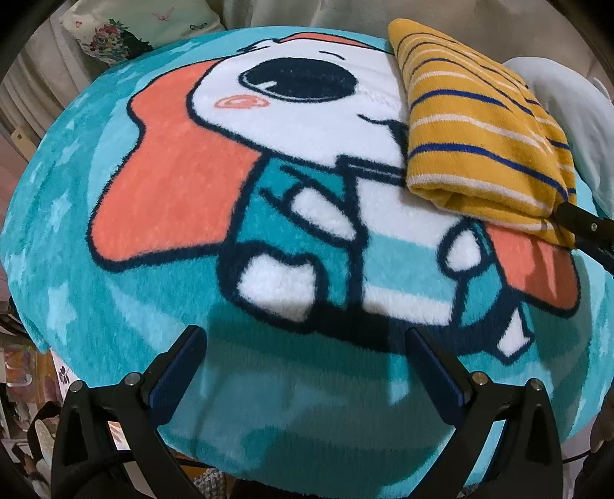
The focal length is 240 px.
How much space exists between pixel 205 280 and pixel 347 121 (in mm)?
149

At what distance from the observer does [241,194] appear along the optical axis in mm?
133

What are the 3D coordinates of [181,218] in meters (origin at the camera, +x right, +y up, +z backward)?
(-0.076, 0.024, -0.128)

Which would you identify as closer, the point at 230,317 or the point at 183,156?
the point at 230,317

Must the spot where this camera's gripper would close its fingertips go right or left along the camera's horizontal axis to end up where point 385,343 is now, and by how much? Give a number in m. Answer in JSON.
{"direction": "right", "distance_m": 0.039}

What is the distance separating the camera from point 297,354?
105mm

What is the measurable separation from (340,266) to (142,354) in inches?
4.78

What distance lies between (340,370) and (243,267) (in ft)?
0.232

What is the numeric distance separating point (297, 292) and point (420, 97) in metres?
0.150

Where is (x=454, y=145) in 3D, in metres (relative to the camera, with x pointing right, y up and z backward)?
(0.086, 0.065, -0.105)

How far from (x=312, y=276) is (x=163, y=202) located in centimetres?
10.8

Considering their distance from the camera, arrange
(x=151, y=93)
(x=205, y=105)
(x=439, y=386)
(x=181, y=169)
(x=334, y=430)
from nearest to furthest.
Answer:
(x=439, y=386) → (x=334, y=430) → (x=181, y=169) → (x=205, y=105) → (x=151, y=93)

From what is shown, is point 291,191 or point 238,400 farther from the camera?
point 291,191

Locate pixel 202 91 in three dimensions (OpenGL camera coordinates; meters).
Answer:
(-0.103, 0.165, -0.176)

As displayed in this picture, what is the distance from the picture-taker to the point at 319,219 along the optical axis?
128mm

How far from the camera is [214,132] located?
0.152m

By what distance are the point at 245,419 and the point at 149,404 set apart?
5.6 centimetres

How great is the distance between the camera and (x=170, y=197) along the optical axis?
0.133m

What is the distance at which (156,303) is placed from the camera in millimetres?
110

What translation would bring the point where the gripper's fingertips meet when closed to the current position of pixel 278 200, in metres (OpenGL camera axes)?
(-0.016, 0.067, -0.001)

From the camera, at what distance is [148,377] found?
0.062m

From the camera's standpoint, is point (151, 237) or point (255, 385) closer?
point (255, 385)

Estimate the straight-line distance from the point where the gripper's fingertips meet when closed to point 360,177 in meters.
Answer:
0.091

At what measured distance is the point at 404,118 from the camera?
16.1cm

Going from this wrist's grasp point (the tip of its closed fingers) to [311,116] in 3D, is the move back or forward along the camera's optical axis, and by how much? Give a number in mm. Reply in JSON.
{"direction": "forward", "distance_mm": 27}

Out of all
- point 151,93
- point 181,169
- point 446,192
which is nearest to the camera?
point 446,192

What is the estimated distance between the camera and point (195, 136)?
5.99 inches
